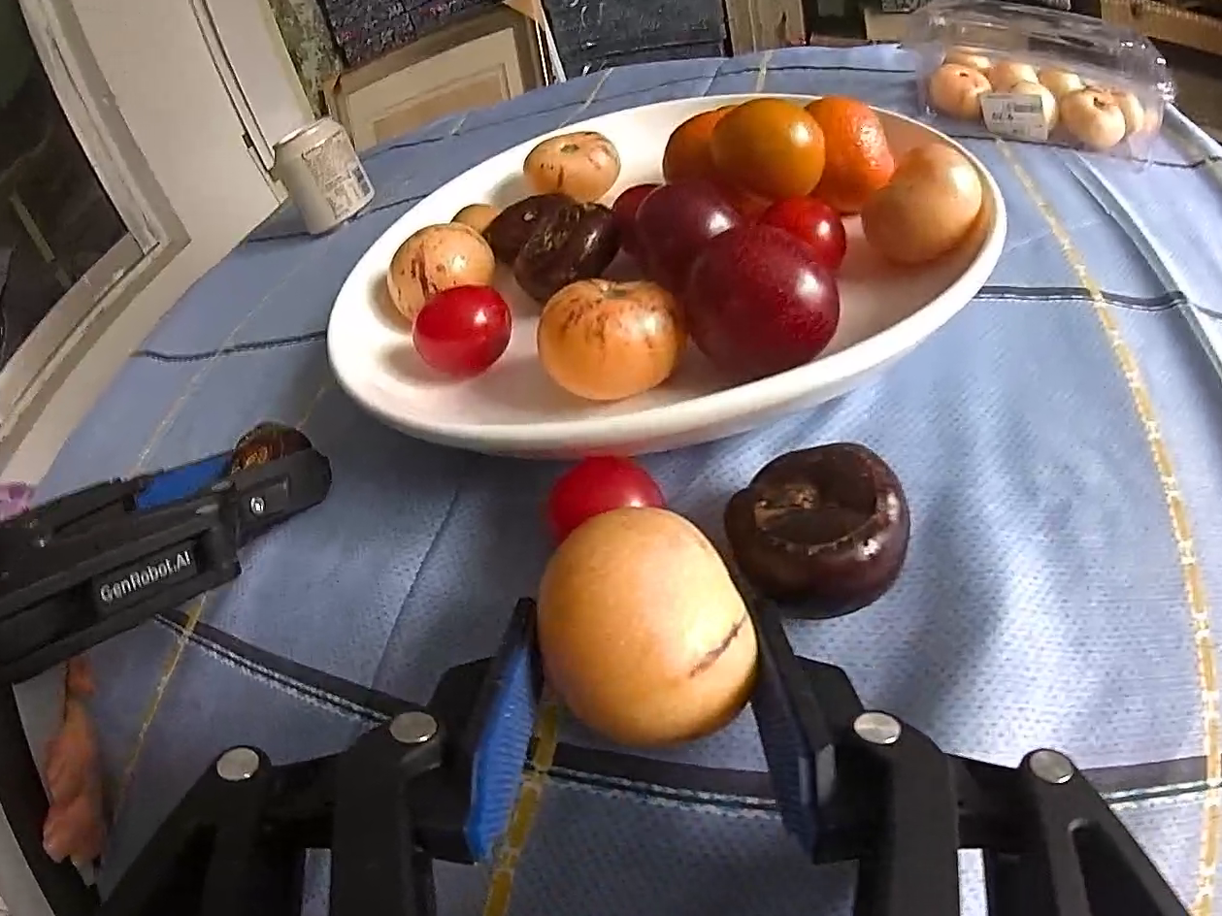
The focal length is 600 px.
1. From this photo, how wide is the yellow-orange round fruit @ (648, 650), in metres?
about 0.037 m
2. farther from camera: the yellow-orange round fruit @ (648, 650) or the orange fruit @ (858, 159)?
the orange fruit
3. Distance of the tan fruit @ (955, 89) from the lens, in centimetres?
about 27.4 cm
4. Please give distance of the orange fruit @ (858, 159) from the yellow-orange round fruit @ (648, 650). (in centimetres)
about 18.9 cm
